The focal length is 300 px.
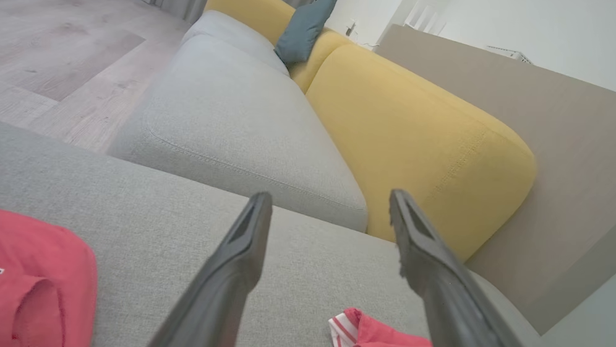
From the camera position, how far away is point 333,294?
350mm

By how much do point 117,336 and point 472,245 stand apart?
82.1cm

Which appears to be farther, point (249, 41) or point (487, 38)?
point (249, 41)

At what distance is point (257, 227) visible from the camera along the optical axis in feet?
0.299

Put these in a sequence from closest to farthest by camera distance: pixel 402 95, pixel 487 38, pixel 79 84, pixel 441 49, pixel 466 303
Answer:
pixel 466 303
pixel 402 95
pixel 79 84
pixel 441 49
pixel 487 38

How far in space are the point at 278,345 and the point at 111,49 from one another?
1.849 metres

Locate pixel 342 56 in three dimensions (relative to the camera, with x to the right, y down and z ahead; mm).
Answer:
(160, -540, 1391)

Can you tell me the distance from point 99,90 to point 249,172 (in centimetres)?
99.1

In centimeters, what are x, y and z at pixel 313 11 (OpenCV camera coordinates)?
(3.3, -97.5, 181.3)

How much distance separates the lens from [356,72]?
46.99 inches

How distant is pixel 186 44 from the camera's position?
118.8cm

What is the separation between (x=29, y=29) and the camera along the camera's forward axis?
1.343m

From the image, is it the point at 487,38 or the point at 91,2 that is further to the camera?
the point at 91,2

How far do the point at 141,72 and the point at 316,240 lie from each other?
60.17 inches

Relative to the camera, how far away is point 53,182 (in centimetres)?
30.4

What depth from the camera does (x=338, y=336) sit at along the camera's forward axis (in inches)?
11.49

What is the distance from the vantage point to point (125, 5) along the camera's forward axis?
251.1 cm

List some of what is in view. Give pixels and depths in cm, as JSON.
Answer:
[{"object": "teal pillow", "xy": [303, 26], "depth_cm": 177.7}]
